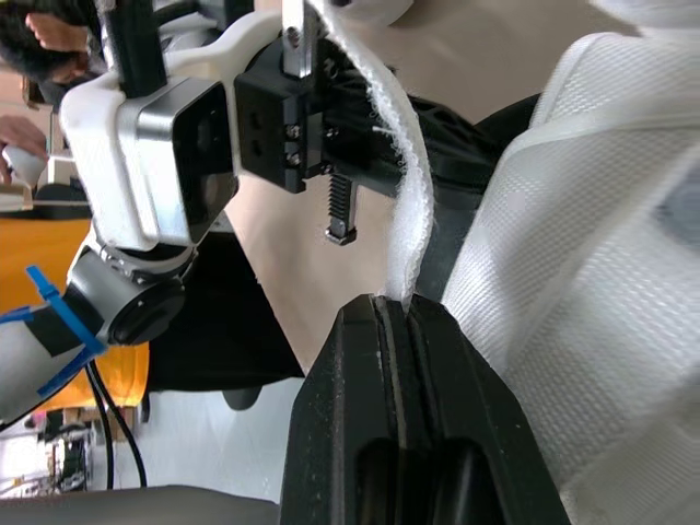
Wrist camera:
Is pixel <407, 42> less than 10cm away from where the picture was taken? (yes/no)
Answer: no
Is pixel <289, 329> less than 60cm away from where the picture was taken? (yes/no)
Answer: yes
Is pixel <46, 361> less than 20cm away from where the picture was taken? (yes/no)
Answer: no
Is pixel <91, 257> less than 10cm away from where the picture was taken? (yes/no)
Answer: no
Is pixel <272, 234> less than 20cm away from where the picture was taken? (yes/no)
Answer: no
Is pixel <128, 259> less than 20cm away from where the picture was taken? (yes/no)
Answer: no
